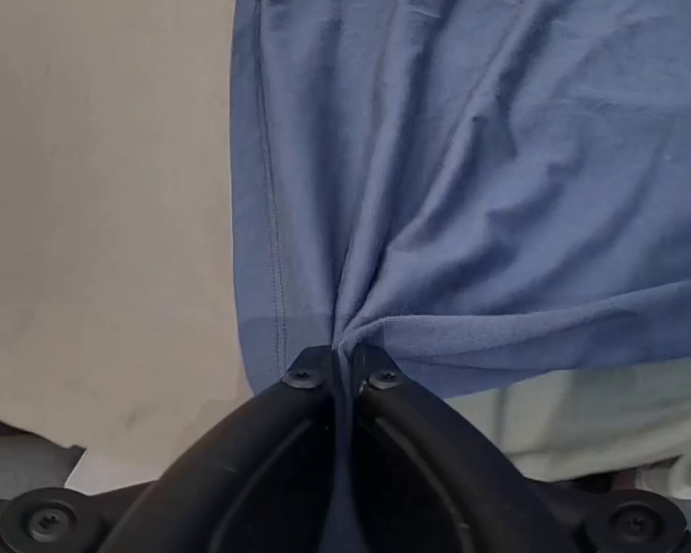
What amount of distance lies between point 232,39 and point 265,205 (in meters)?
0.15

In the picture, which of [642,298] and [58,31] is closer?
[642,298]

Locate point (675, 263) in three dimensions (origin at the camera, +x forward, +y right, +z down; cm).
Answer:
(18.4, 17.9, 0.5)

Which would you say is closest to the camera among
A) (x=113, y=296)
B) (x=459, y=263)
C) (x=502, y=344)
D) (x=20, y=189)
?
(x=502, y=344)

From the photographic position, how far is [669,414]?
0.522 ft

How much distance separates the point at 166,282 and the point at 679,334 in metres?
0.23

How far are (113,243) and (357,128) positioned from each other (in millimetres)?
147

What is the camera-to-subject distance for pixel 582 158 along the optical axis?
0.21 metres

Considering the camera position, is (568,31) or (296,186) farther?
(568,31)

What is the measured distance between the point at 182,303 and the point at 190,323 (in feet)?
0.04

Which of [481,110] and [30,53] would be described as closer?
[481,110]

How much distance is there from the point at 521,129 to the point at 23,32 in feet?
1.49

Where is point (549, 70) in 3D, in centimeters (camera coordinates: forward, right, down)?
(23.6, 14.1, -13.2)

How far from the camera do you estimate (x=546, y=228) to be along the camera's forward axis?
19.1 centimetres

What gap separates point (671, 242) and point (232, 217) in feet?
0.79

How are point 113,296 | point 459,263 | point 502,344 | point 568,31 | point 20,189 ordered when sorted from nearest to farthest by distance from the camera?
point 502,344
point 459,263
point 113,296
point 20,189
point 568,31

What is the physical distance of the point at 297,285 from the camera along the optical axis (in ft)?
0.56

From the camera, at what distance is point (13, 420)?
166 mm

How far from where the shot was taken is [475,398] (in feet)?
0.57

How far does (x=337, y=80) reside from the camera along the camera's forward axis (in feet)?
0.74

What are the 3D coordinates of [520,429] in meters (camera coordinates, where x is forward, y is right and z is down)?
(0.167, 0.074, 0.069)

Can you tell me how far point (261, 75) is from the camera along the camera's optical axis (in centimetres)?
22.8

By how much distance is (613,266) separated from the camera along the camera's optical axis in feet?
0.60
